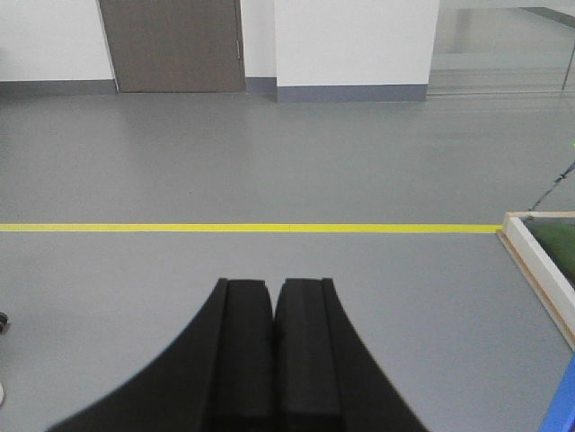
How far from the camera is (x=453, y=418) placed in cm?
101.5

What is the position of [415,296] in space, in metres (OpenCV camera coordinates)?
(0.425, 0.308, 1.349)

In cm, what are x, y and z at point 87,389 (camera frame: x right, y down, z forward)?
(-47.0, 48.6, 111.6)

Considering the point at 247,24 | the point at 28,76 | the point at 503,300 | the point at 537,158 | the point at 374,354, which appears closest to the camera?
the point at 374,354

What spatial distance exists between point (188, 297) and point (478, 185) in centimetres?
130.9

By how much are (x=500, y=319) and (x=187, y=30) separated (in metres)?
2.575

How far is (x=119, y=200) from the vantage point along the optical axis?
1.930 meters

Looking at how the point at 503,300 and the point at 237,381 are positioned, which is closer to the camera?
the point at 237,381

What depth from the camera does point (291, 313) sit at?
0.372 ft

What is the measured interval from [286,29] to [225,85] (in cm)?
65.7

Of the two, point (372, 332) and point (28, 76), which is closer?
point (372, 332)

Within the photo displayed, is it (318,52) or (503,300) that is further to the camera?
(318,52)

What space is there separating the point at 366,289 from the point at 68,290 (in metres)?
0.952

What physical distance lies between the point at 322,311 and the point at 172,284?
139.4 centimetres

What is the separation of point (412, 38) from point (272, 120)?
979mm

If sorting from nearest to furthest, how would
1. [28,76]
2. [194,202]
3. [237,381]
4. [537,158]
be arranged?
[237,381]
[194,202]
[537,158]
[28,76]

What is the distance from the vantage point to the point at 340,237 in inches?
64.22

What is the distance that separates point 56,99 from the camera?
10.498 feet

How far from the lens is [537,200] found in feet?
5.855

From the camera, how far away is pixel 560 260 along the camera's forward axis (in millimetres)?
1378

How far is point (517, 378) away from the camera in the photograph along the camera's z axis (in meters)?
1.095

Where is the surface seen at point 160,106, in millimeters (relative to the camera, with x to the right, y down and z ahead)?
(-768, -590, 2961)

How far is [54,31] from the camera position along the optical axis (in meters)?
3.063
